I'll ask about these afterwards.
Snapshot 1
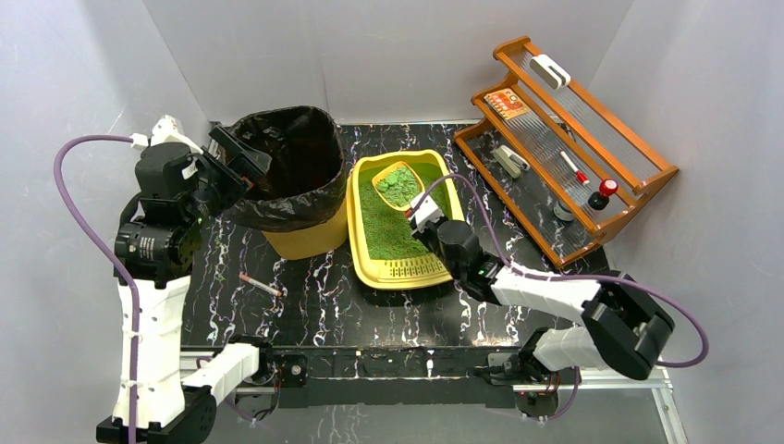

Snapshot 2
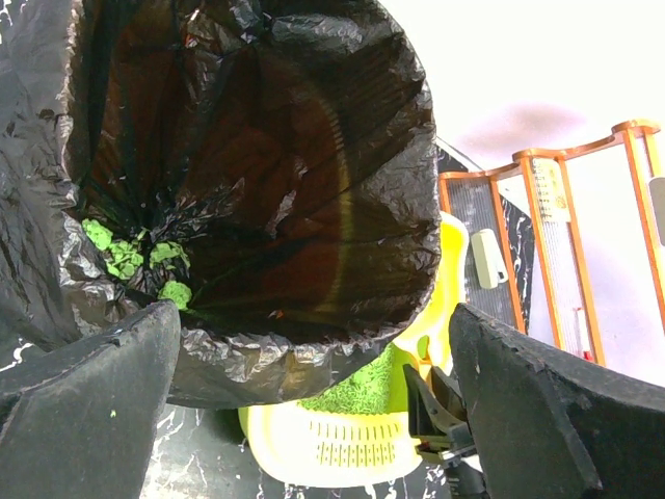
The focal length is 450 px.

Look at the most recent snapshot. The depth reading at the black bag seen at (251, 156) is 46.8 cm.
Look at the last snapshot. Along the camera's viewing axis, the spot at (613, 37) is 61.8 cm out.
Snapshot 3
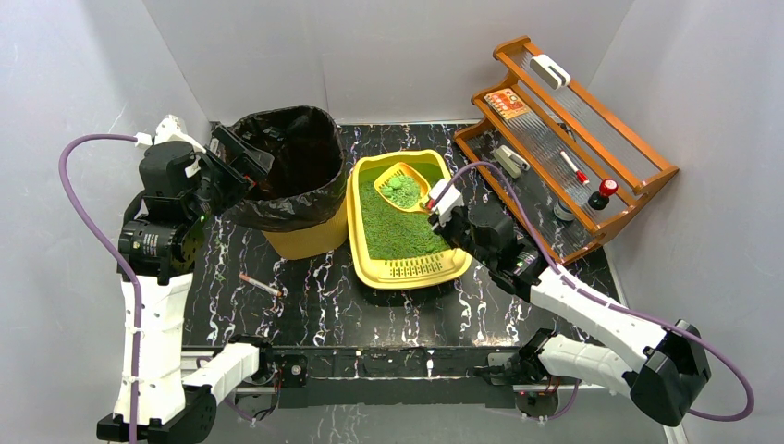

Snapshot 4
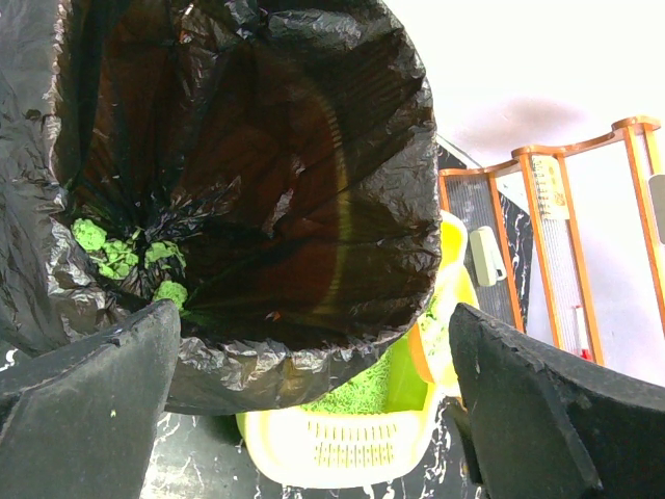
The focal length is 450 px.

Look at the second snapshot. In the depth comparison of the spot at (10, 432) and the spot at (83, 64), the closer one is the spot at (10, 432).
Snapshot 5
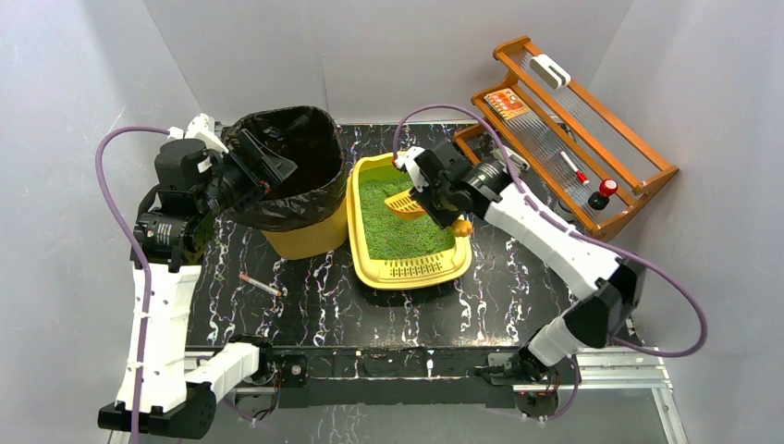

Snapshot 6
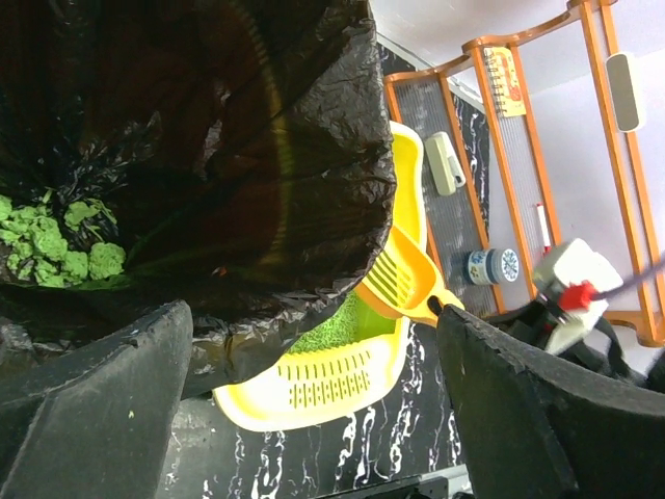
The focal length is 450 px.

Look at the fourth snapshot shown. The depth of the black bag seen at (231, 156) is 46.2 cm.
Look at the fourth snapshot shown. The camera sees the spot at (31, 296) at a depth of 17.6 cm.
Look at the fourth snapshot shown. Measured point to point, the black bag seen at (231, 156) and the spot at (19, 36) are 28.0 cm apart.
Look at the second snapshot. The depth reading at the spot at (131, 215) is 44.1 cm.
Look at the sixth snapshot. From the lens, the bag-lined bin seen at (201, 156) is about 37.9 cm away.
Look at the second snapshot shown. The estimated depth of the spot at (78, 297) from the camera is 17.6 cm.
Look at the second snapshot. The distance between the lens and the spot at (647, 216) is 65.0 cm.
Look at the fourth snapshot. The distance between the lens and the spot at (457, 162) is 86.3 cm.
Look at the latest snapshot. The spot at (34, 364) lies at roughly 13.9 cm from the camera.
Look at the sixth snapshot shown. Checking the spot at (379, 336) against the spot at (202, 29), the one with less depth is the spot at (202, 29).
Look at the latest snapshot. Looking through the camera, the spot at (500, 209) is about 97.4 cm away.
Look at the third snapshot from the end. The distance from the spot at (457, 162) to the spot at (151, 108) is 63.5 cm.
